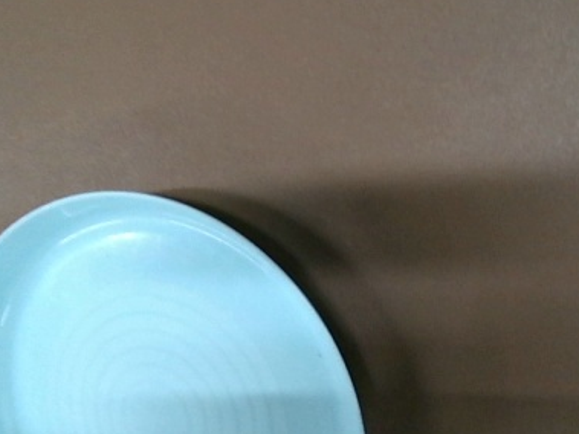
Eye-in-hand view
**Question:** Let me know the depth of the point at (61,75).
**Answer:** 25 centimeters

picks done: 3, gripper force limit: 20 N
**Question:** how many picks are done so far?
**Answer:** 3 picks are done so far.

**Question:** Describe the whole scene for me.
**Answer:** A pale blue round plate sits on a plain brown surface, partly cut off at the lower left of the frame. It has faint concentric rings in the middle and a shiny rim. Soft shadows fall on the surface to its right.

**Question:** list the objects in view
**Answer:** a plate on a brown surface

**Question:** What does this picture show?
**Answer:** It's a close view from above of part of a light blue plate resting on a brown surface.

